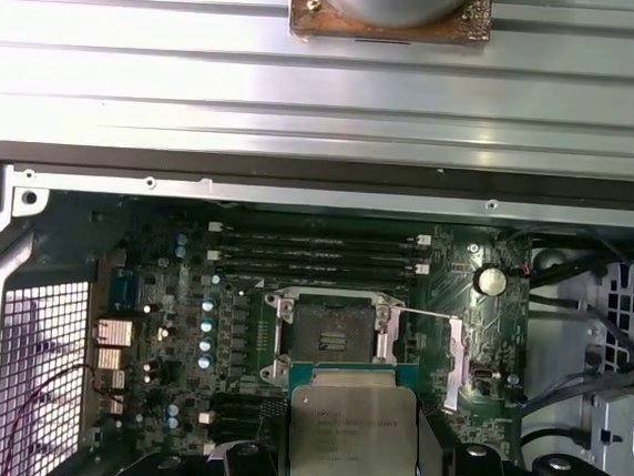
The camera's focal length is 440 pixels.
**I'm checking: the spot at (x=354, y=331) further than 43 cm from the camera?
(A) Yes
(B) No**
(B)

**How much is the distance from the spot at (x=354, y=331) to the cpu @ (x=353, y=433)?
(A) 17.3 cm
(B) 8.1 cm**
(A)

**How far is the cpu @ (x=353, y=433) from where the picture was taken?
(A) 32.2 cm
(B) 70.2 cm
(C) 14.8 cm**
(C)

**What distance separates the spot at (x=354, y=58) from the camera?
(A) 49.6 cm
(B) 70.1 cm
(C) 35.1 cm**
(C)

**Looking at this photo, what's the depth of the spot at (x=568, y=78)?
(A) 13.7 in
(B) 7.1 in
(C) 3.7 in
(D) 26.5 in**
(A)

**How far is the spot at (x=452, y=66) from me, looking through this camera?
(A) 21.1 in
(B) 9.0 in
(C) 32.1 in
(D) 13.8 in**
(D)

